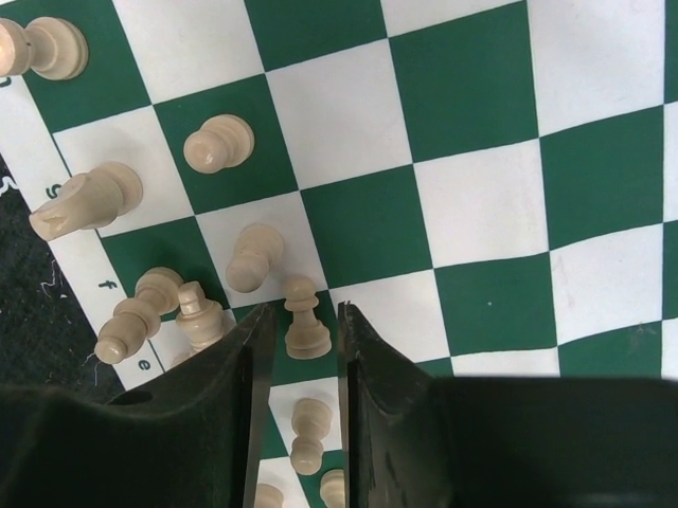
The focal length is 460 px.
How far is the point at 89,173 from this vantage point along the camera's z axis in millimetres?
137

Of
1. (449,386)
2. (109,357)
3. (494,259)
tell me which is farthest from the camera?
(494,259)

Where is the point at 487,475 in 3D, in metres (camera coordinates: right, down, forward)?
(0.010, 0.014, 0.030)

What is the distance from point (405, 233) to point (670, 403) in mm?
120

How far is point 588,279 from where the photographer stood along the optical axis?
6.12 inches

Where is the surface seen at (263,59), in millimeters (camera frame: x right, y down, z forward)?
(-22, -57, 134)

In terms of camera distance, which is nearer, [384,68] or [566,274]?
[384,68]

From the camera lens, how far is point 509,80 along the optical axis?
13.2 cm

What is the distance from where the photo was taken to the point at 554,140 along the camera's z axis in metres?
0.138

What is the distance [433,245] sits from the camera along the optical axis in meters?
0.153

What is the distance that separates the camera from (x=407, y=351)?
0.559 ft

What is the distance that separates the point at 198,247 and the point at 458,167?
0.090 meters

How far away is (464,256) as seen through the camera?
6.07 inches

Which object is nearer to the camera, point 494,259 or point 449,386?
point 449,386

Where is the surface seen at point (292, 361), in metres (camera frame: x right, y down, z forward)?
(-0.018, 0.041, 0.175)

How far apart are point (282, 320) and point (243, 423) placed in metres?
0.075

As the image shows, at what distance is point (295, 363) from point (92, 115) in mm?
110

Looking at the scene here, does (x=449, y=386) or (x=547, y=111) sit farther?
(x=547, y=111)

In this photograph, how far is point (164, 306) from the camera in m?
0.151

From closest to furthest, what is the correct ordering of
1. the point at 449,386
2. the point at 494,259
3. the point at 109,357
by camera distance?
the point at 449,386, the point at 109,357, the point at 494,259

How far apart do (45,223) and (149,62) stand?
0.056 m

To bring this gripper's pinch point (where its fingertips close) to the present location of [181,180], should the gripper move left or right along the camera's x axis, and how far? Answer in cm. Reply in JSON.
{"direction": "left", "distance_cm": 4.0}

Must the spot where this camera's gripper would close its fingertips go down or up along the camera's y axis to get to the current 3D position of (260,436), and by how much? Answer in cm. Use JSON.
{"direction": "down", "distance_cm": 2.8}

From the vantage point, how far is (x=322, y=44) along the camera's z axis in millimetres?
132

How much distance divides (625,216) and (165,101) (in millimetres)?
148

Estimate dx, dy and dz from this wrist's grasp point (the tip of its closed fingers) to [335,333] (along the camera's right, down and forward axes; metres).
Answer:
(0.010, 0.010, 0.020)

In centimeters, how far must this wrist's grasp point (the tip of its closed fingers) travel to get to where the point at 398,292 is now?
3.5
